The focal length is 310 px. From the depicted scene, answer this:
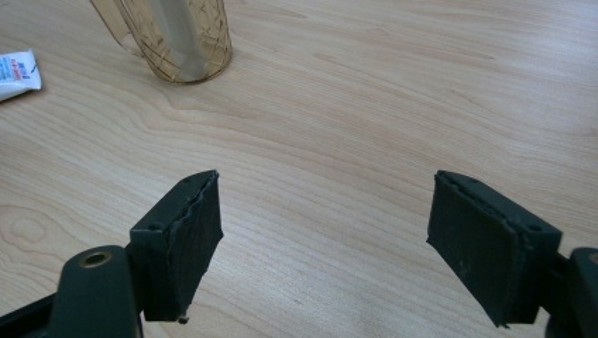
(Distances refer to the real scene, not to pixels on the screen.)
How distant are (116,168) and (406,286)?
194 mm

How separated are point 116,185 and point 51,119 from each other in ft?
0.309

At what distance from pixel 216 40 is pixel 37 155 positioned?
0.500ft

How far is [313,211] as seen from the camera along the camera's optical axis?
182 millimetres

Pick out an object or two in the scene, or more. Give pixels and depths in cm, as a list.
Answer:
- cup (179, 35): 21.8 cm

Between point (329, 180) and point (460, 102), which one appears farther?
point (460, 102)

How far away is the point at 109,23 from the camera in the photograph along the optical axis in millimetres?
245

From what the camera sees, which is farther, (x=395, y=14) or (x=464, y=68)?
(x=395, y=14)

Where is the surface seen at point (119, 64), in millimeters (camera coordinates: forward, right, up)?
(270, -159, 94)

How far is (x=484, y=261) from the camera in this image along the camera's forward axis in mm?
76

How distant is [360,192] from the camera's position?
0.620 feet

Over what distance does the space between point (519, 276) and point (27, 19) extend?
455mm

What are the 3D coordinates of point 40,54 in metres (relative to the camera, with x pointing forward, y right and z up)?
(0.283, -0.239, 0.108)

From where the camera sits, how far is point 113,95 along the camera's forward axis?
24.7 cm

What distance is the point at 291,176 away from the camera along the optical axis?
0.197 m

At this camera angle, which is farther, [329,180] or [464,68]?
[464,68]

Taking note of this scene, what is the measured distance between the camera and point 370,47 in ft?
0.896

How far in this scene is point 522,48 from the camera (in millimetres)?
266
